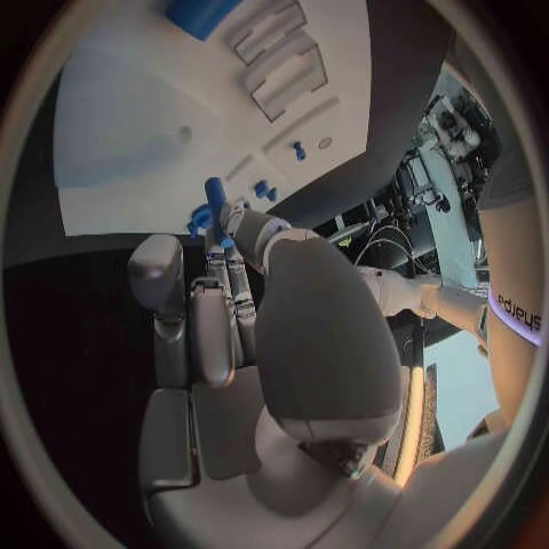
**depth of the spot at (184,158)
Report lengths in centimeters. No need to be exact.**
14 centimetres

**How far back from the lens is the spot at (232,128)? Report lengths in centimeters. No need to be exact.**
14 centimetres

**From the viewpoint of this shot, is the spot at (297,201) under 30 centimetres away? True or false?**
false

